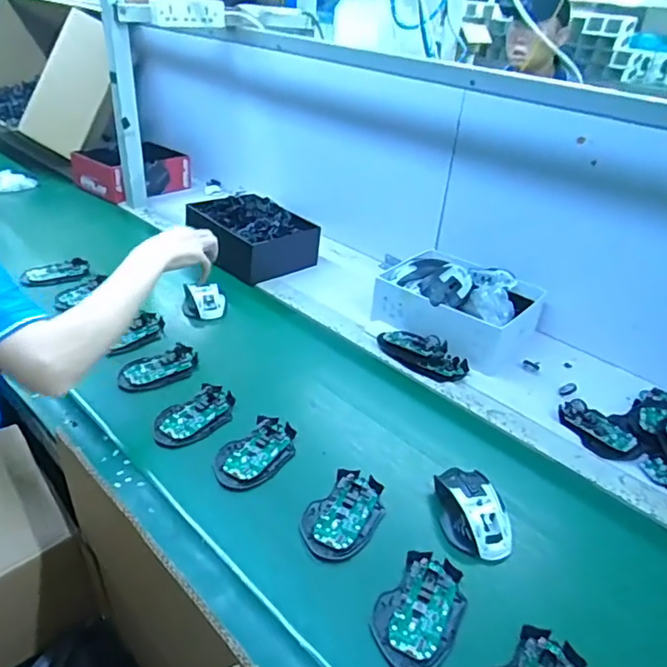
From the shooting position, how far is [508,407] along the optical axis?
2.588ft

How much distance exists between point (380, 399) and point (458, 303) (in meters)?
0.224

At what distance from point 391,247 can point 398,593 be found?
79.9cm

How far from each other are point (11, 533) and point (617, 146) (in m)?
0.960

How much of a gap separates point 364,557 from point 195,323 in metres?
0.514

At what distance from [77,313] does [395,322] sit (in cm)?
50.3

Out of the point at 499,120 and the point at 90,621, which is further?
the point at 499,120

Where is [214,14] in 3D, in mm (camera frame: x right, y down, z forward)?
(-266, -713, 1222)

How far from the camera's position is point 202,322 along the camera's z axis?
3.047 feet

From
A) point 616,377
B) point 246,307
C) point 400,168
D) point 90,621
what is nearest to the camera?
point 90,621

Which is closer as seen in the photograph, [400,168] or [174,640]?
[174,640]

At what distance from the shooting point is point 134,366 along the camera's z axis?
79.2 centimetres

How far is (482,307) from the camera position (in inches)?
34.74

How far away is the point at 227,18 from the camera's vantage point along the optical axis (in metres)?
1.272

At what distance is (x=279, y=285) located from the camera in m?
1.060

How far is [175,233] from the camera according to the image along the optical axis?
80.4cm

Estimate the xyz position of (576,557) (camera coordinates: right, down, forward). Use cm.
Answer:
(26.0, 23.9, 58.0)

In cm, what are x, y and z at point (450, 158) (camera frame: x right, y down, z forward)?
(22.0, -32.9, 102.4)

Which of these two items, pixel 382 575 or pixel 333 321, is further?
pixel 333 321

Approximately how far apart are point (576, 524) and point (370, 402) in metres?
0.297

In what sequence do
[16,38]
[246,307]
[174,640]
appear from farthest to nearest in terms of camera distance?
[16,38] > [246,307] > [174,640]

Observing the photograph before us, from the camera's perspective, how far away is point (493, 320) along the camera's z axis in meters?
0.857

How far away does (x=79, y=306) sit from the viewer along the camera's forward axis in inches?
25.72
